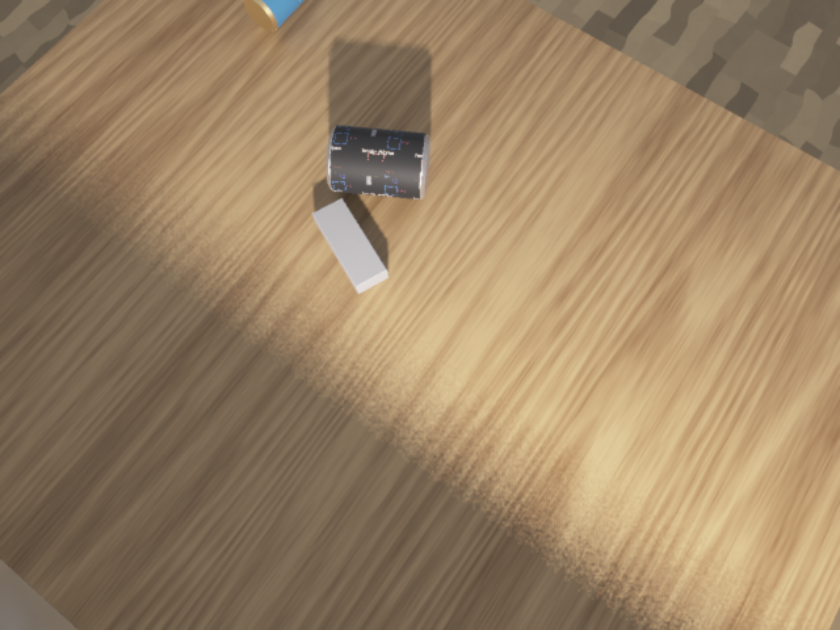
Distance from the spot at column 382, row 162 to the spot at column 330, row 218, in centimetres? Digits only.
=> 9
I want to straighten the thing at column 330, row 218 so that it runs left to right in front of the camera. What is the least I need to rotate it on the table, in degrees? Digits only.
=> 59
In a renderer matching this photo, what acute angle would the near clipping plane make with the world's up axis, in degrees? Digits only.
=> 72
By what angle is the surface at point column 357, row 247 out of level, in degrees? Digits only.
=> 0
